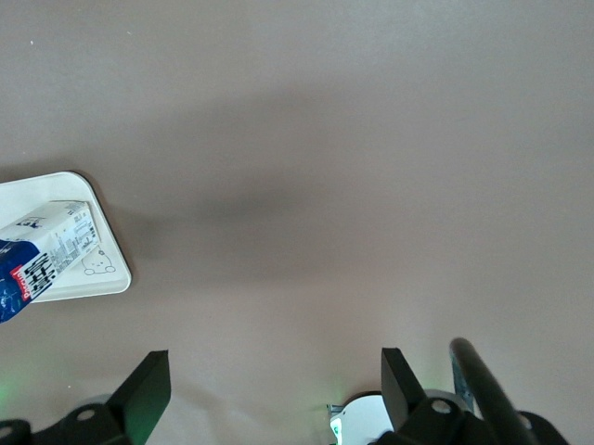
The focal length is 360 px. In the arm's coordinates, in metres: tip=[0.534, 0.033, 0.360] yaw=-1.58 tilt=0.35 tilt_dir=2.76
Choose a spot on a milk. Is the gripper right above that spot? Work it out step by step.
Milk: pixel (37, 256)
Where the gripper would land: (322, 155)
Offset right in the image ≈ -0.358 m
Offset up in the image ≈ -0.106 m
Image right, in the arm's axes = (cos(yaw), sin(yaw)) = (cos(-1.58), sin(-1.58)) = (-0.009, -1.000)
Image up, in the arm's axes = (-sin(yaw), cos(yaw)) = (1.000, -0.009)
Move = offset right * image right + offset up * image up = -0.358 * (-0.009, -1.000) + (-0.106) * (1.000, -0.009) = (-0.103, 0.359) m
New position = tip + move = (0.534, 0.033) + (-0.103, 0.359) = (0.431, 0.392) m
Distance to move = sqrt((-0.103)^2 + 0.359^2) = 0.373 m
Lined up (within 0.02 m)? 0.373 >= 0.02, so no
